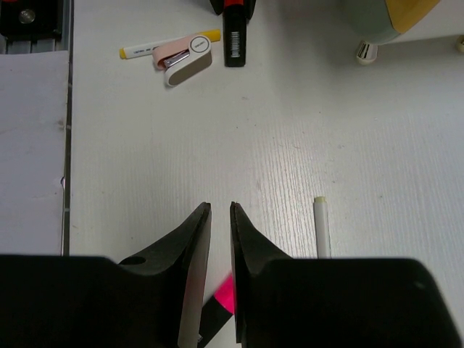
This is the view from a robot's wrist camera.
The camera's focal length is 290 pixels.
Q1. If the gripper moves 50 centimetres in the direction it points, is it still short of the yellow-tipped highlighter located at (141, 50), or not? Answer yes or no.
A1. No.

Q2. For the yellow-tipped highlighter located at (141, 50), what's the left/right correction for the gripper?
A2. Left by 4.1 inches.

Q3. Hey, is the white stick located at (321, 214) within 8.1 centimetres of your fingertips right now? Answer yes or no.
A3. No.

